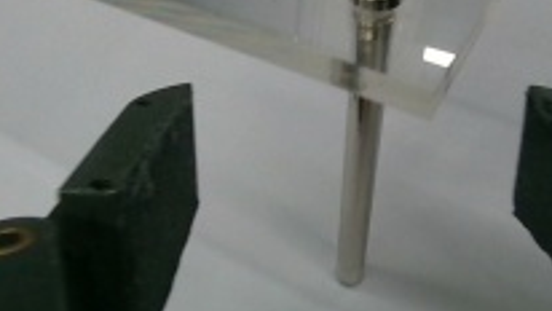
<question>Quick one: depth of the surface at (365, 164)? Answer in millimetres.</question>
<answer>90mm.</answer>
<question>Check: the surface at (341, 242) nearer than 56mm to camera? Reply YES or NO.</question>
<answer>NO.</answer>
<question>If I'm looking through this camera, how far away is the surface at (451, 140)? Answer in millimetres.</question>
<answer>135mm.</answer>
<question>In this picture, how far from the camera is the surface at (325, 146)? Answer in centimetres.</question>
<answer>14.1cm.</answer>
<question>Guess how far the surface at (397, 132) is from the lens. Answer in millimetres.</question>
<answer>138mm.</answer>
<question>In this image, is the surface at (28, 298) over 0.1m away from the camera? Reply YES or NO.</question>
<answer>NO.</answer>
